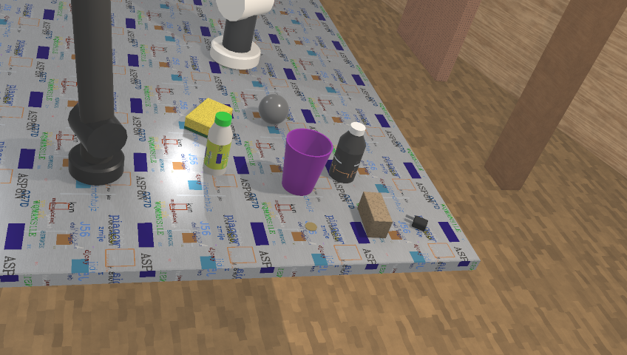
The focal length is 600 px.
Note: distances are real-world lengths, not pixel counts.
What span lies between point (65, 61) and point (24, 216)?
50.2 centimetres

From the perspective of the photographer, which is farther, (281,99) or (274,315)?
(274,315)

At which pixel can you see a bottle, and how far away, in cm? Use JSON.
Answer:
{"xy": [348, 154], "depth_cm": 117.0}

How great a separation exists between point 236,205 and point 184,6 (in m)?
0.838

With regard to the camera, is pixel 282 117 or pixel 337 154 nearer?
pixel 337 154

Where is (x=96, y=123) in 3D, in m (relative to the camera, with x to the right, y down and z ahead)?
(-0.352, -0.088, 0.971)

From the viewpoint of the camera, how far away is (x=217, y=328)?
1.903 metres

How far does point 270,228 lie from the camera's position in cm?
105.6

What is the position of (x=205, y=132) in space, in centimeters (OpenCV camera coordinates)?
(-22.0, -9.2, 121.3)

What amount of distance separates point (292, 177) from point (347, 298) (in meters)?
1.117

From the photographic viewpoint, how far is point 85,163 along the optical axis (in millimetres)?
1019

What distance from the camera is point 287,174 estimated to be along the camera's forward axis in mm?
1126

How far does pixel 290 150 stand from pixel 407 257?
28.7 centimetres

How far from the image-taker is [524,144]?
2.786 m

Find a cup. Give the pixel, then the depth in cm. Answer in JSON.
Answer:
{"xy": [303, 165], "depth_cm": 109.1}

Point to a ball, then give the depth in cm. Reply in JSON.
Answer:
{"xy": [273, 109], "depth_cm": 127.5}

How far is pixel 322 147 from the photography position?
1146 millimetres

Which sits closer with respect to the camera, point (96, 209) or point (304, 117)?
point (96, 209)

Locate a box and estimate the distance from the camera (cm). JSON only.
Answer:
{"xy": [374, 214], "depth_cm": 108.8}

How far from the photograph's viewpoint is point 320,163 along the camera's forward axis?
109.8 centimetres

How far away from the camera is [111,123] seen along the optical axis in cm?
97.6
